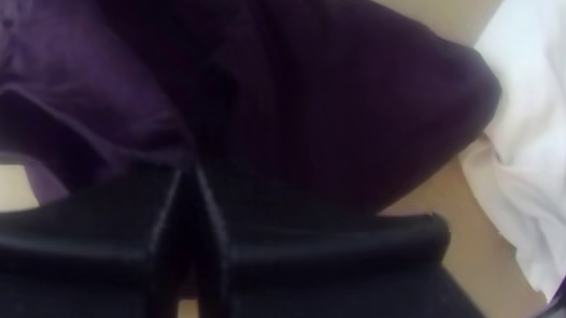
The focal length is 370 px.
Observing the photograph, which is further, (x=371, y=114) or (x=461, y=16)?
(x=461, y=16)

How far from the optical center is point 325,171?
0.210 meters

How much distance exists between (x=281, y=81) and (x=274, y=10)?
1.85 inches

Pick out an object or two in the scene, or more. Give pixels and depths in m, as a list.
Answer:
- shirt (341, 88): 0.217 m

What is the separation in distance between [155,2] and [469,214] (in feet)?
0.956

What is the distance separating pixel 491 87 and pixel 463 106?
0.032m

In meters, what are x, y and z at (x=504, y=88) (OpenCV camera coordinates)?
(0.184, -0.042, 0.260)

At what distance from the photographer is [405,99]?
8.60 inches

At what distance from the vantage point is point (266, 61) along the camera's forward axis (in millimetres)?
205

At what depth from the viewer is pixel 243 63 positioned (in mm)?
199

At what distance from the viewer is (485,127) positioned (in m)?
0.250

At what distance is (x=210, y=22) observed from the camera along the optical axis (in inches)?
7.86

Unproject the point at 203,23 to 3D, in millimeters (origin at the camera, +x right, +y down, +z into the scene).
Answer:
(-45, -78, 199)

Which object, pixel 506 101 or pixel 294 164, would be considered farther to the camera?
pixel 506 101

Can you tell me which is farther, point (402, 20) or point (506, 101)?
point (506, 101)

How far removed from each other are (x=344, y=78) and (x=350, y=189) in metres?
0.065

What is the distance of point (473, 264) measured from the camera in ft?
0.931

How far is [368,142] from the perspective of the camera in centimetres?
21.5
